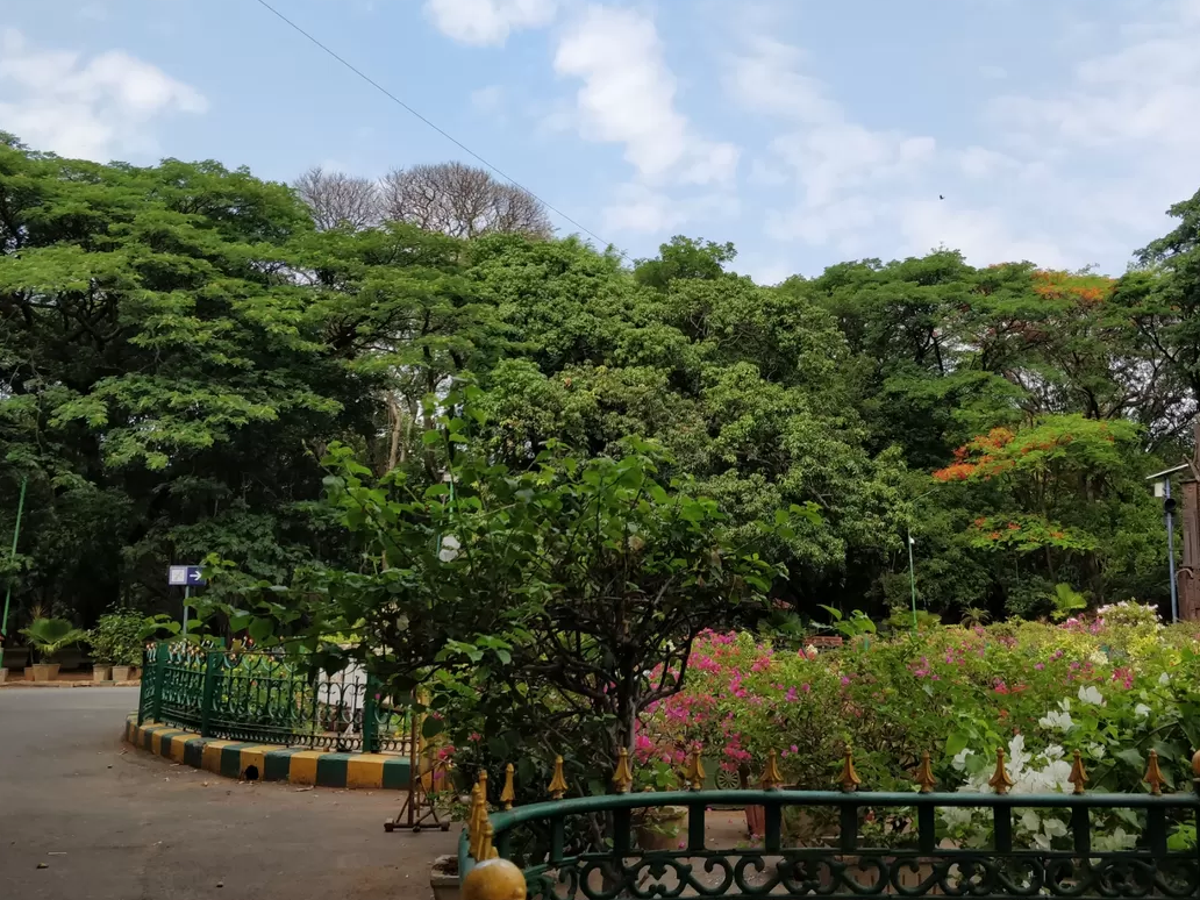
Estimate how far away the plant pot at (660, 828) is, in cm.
470.9
